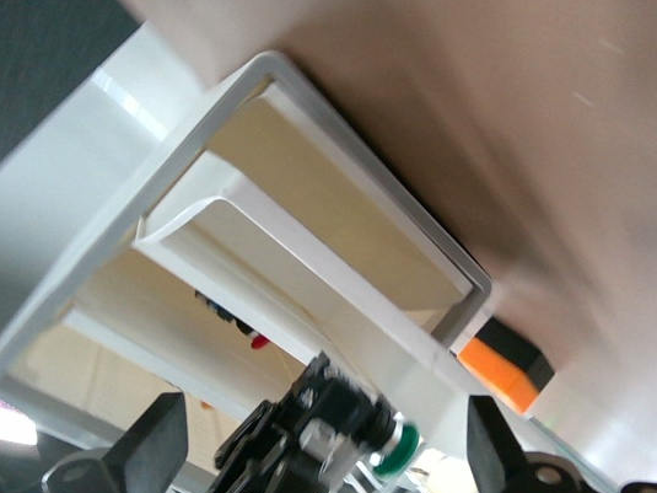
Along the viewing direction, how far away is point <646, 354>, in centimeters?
27.7 centimeters
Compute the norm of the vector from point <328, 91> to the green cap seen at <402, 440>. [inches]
9.0 inches
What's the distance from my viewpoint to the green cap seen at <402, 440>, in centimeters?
25.7 centimeters
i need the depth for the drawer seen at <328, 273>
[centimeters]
24.0 centimeters
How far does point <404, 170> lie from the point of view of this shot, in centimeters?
34.8 centimeters
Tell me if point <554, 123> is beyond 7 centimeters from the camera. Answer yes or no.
Yes
